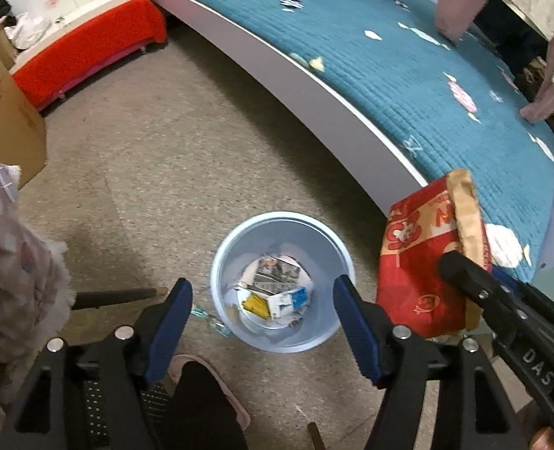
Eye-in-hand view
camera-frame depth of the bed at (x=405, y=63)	0.424m
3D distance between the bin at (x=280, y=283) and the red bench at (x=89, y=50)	1.294m
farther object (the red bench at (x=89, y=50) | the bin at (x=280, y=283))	the red bench
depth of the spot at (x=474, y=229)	0.126m
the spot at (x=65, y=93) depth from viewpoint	0.882m
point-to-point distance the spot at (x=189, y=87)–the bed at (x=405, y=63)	0.840m
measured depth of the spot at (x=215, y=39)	0.609m
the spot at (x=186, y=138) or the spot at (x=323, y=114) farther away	the spot at (x=186, y=138)
